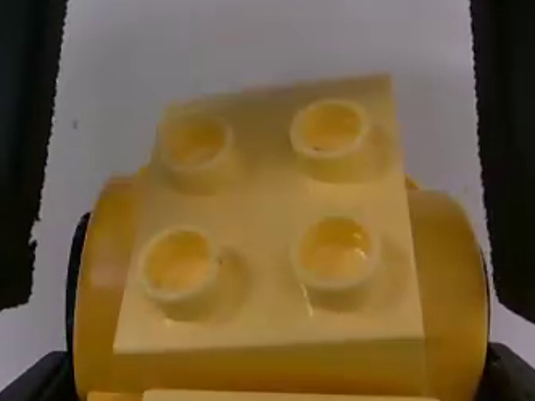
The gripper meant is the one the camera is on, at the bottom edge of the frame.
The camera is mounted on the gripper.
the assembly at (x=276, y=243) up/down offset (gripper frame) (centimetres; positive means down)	-3
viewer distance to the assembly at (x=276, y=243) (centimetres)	7
